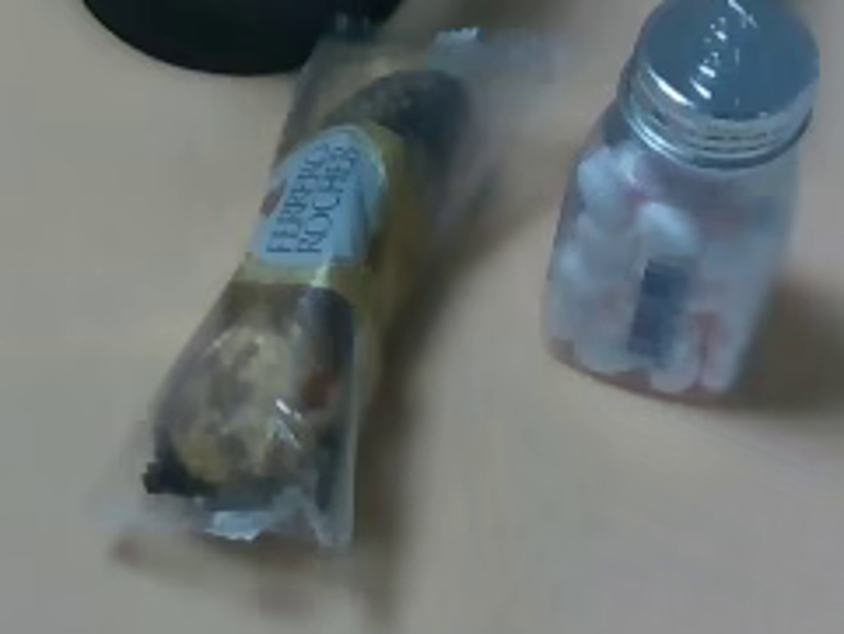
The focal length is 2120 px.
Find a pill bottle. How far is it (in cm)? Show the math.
Location: (681, 243)
Opposite edges: (579, 162), (793, 216)
Span in the image = sqrt((793 - 579)**2 + (216 - 162)**2) = 221 px
True span ~ 3.9 cm
Depth = focal length * true span / span in the image = 2120 * 3.9 / 221 = 37.4 cm
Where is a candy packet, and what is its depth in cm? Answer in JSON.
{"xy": [306, 306], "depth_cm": 39.6}
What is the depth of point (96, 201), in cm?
46.3
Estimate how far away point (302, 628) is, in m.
0.403
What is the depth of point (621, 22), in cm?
48.7
